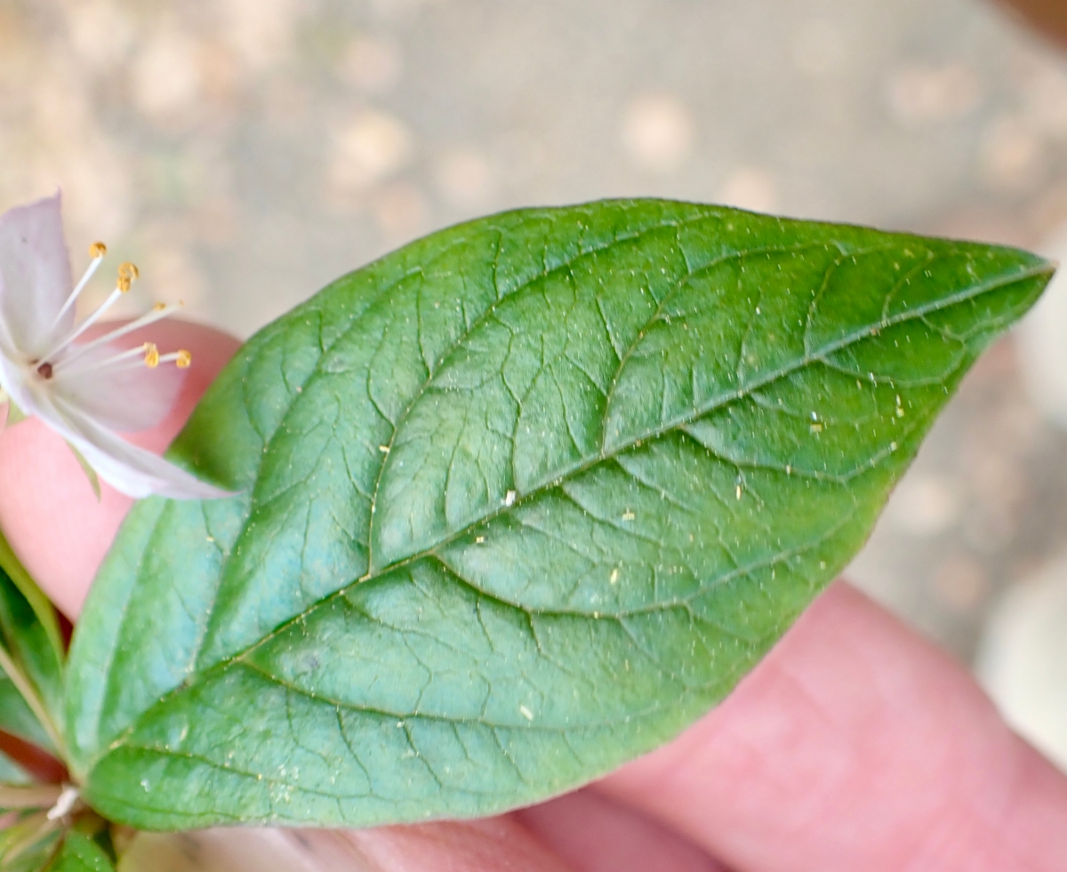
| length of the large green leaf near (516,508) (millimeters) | 51 |
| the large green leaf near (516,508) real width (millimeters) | 26 |
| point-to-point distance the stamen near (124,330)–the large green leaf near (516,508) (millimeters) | 26 |
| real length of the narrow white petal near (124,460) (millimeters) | 10 |
